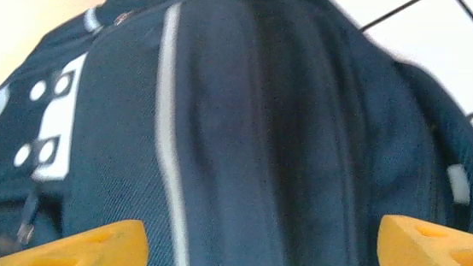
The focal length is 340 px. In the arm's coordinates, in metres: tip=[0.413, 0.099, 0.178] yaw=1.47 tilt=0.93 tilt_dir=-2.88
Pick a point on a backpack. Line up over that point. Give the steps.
Backpack: at (235, 119)
Going straight down, the gripper lands at: (336, 239)
Offset right in the picture ≈ -0.039 m
Offset up in the picture ≈ 0.059 m
Picture right, in the arm's axes = (cos(yaw), sin(yaw)) = (cos(1.47), sin(1.47)) = (0.101, 0.995)
Picture up, in the arm's axes = (-sin(yaw), cos(yaw)) = (-0.995, 0.101)
Move = offset right · picture right + offset up · picture up = -0.039 · (0.101, 0.995) + 0.059 · (-0.995, 0.101) = (-0.063, -0.033) m
Target = tip + move = (0.413, 0.099) + (-0.063, -0.033) = (0.350, 0.066) m
Distance to move = √((-0.063)² + (-0.033)²) = 0.071 m
Lined up before moving (within 0.02 m)? 0.071 ≥ 0.02, so no
